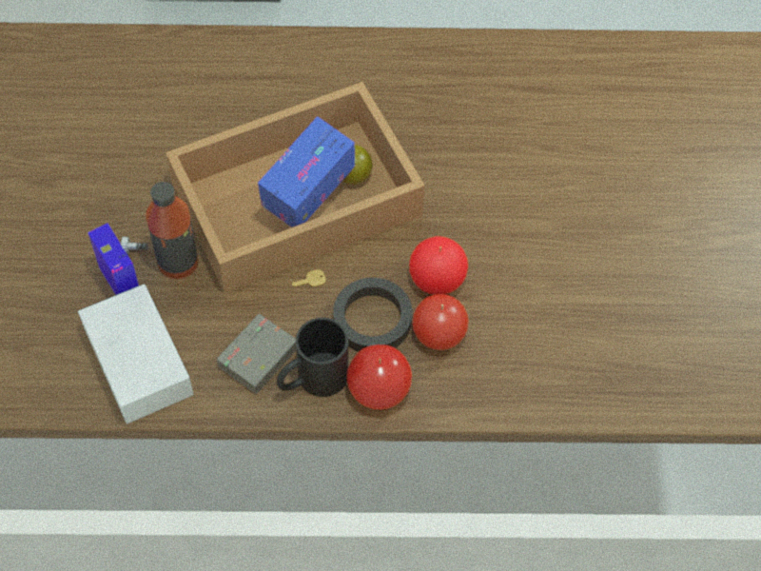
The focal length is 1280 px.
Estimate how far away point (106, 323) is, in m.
1.656
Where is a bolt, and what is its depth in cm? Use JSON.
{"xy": [132, 246], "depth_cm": 175.9}
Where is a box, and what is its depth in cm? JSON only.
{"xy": [136, 353], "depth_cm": 163.4}
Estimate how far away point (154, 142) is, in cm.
187.0
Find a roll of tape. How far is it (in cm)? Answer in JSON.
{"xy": [379, 290], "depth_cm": 172.9}
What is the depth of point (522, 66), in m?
1.956
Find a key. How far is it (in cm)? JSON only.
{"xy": [312, 279], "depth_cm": 175.1}
